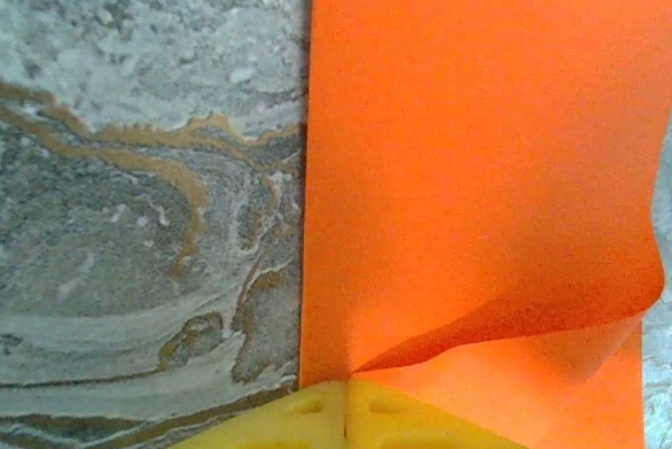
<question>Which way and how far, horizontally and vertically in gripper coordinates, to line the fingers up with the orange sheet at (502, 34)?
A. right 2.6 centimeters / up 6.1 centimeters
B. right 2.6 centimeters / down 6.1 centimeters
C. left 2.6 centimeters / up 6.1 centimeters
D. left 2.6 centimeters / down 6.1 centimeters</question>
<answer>A</answer>
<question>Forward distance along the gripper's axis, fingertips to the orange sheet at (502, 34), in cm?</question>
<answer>2.0 centimeters</answer>
